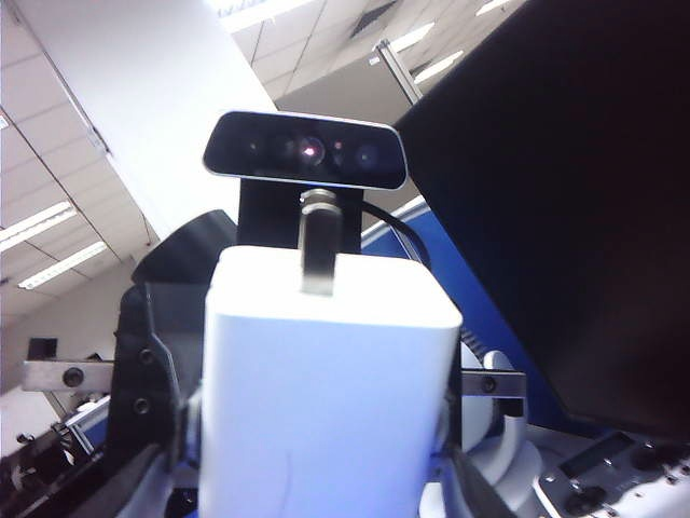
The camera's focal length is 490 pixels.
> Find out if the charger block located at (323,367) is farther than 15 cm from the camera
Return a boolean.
False
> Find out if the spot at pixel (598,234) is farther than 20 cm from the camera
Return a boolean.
True
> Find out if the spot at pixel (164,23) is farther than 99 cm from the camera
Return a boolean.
True
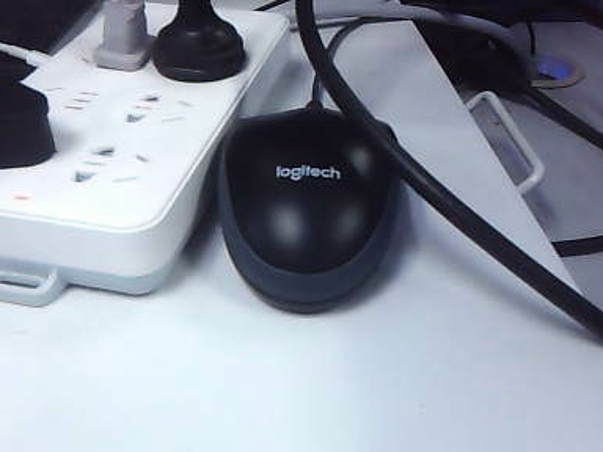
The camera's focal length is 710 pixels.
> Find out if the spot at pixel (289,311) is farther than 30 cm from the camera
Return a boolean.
False
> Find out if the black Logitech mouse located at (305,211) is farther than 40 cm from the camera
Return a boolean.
False
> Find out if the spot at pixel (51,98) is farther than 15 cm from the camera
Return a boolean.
True
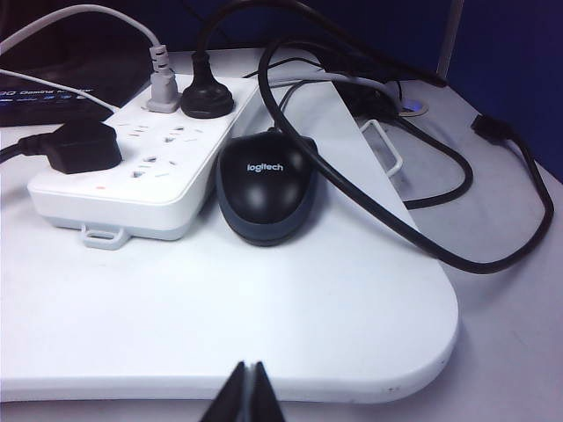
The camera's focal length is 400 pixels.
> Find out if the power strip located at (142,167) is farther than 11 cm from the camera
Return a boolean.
True
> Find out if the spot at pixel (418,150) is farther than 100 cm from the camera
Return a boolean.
False
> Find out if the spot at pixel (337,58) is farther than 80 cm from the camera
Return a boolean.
False
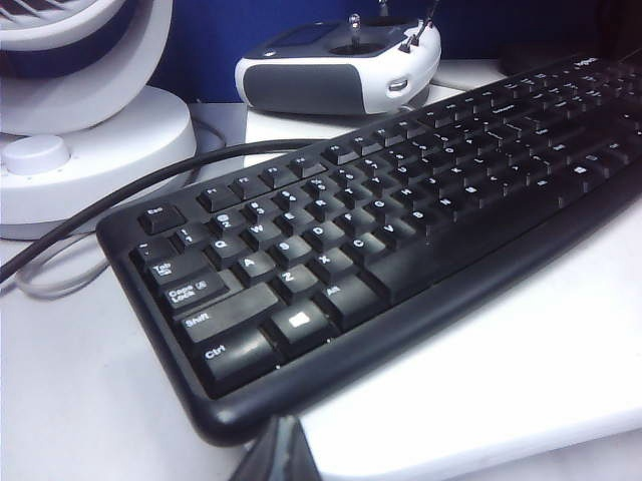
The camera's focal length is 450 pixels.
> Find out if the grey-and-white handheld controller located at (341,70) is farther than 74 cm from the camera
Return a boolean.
False
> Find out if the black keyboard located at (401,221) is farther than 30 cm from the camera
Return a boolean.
False
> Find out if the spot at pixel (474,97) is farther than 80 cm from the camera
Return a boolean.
False
